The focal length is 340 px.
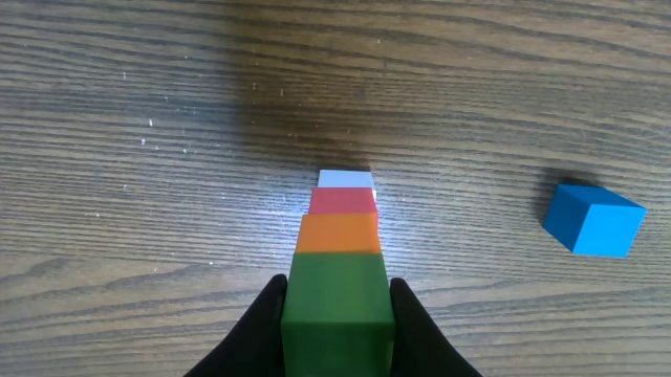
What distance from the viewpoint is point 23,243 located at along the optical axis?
18.8 centimetres

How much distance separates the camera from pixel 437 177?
0.174 meters

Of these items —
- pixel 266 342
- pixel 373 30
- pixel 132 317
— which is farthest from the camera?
pixel 132 317

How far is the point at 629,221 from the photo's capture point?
154 millimetres

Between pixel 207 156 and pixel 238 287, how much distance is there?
0.079m

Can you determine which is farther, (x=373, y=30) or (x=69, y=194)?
(x=69, y=194)

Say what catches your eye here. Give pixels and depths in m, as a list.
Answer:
- blue cube [593,218]: 0.154 m
- green cube [338,308]: 0.078 m
- wooden table [125,125]: 0.165 m

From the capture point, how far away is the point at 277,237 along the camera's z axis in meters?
0.187

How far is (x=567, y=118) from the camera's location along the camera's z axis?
0.163 m

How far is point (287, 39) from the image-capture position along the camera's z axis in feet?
0.497

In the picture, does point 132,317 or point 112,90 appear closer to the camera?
point 112,90

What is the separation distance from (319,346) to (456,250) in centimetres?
13.4

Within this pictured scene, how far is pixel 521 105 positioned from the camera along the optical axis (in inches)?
6.33

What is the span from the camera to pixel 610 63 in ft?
0.507

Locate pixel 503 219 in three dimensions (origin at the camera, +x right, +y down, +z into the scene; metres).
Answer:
(0.090, 0.015, 0.182)

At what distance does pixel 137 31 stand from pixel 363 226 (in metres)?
0.133

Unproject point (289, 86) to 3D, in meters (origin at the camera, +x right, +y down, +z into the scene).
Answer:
(-0.020, -0.049, 0.159)

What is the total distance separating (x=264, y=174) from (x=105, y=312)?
5.32 inches
